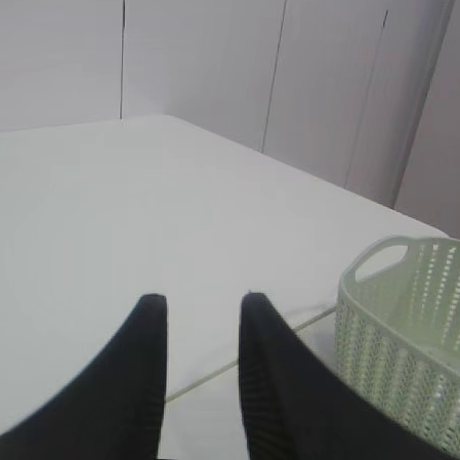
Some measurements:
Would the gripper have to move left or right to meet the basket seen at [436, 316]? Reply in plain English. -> To reach the basket seen at [436, 316], the hand has to go right.
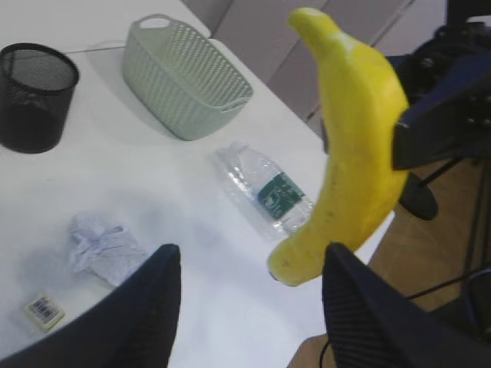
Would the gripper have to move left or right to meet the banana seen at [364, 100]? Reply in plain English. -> To reach the banana seen at [364, 100], the hand has to go right.
